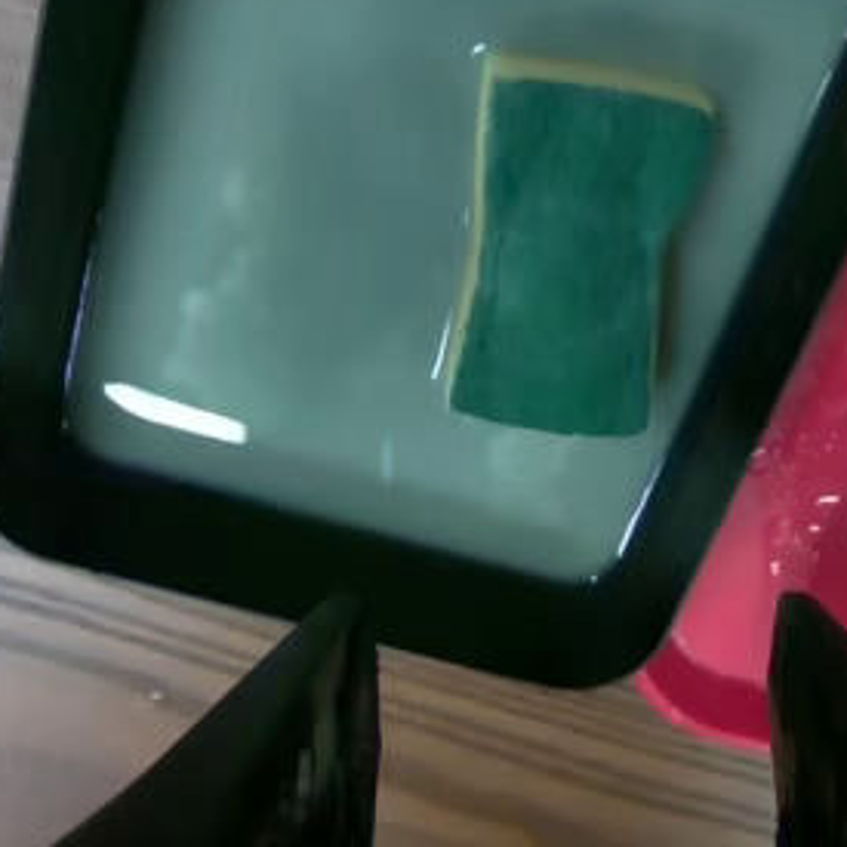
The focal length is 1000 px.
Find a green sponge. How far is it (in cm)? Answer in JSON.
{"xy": [589, 133], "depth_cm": 23.2}
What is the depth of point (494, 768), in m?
0.34
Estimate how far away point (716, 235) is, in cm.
27.2
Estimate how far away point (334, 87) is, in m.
0.26
